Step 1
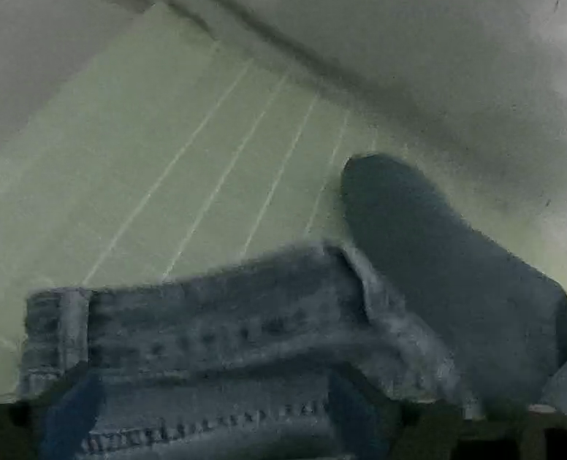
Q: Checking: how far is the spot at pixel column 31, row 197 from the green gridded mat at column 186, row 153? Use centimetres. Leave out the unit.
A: 13.5
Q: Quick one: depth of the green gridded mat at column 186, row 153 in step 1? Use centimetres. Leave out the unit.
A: 40.9
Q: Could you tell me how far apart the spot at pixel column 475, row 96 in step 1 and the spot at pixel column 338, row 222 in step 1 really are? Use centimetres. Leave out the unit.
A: 22.8
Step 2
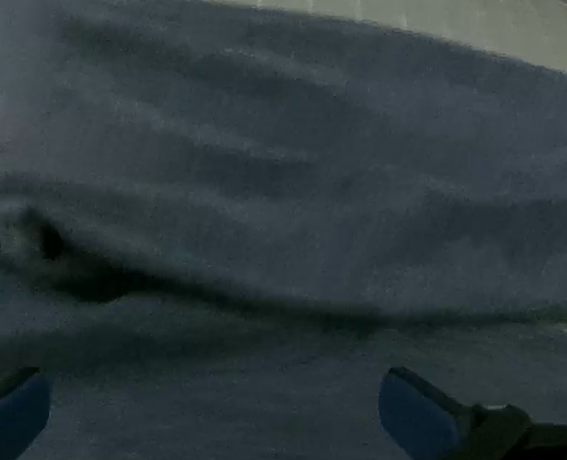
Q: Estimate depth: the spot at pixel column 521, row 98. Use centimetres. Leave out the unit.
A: 38.3
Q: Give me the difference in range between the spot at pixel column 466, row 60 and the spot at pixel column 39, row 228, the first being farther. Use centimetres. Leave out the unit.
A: 18.0
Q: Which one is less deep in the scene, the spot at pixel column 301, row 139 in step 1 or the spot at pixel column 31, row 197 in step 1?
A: spot at pixel column 31, row 197 in step 1
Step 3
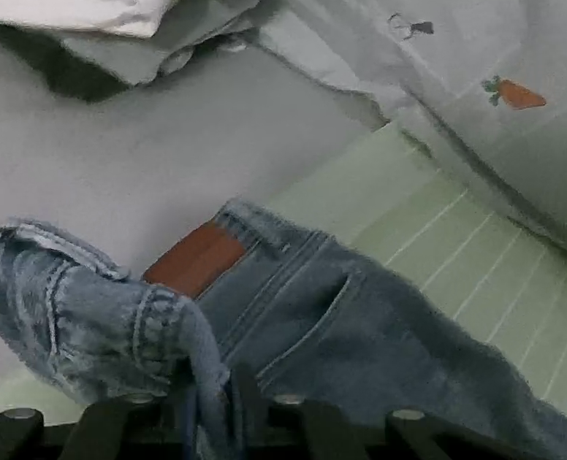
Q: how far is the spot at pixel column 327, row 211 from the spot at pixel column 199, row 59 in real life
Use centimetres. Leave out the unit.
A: 23.8
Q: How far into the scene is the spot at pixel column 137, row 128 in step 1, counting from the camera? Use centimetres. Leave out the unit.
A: 39.6
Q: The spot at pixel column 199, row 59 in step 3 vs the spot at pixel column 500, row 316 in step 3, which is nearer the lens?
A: spot at pixel column 500, row 316 in step 3
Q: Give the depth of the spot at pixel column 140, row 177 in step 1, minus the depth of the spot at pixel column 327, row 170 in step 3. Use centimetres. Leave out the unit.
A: -15.9
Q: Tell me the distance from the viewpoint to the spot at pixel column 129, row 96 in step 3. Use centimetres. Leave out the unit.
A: 49.7
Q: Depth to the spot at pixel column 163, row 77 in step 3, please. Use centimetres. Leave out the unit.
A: 53.7
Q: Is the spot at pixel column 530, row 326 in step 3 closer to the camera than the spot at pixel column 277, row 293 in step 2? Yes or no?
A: no
